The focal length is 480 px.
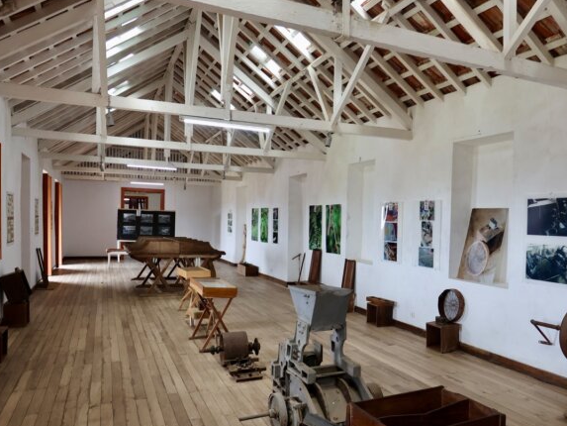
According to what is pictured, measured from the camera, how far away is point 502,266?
6.29 metres

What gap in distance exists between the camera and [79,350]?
6924 millimetres

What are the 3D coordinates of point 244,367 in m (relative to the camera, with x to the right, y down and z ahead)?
(-0.43, 1.84, 5.78)

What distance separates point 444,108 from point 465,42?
4.19 ft

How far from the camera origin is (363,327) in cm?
811

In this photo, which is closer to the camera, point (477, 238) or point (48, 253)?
point (477, 238)

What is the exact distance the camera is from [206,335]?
7.65 m

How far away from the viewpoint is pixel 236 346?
591cm

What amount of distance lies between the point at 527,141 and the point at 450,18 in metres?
1.79

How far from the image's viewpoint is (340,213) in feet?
34.1

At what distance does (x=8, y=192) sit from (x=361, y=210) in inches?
251

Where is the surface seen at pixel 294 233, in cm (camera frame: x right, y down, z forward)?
(36, 58, 1332)

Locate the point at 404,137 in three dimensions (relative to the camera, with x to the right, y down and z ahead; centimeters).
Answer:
(202, -125, 778)

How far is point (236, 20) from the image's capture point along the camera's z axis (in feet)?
24.8

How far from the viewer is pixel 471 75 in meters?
6.26

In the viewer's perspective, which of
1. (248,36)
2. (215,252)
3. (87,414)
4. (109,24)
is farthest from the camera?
(215,252)

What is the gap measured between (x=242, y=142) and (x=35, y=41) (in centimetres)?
1001

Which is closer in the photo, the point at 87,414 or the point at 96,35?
the point at 87,414

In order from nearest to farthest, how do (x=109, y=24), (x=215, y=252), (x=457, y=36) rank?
(x=457, y=36) → (x=109, y=24) → (x=215, y=252)

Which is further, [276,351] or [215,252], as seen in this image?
[215,252]

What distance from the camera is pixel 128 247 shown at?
13101 mm

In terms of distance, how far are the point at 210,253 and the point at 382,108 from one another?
21.6ft

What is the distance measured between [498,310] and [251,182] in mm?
12053
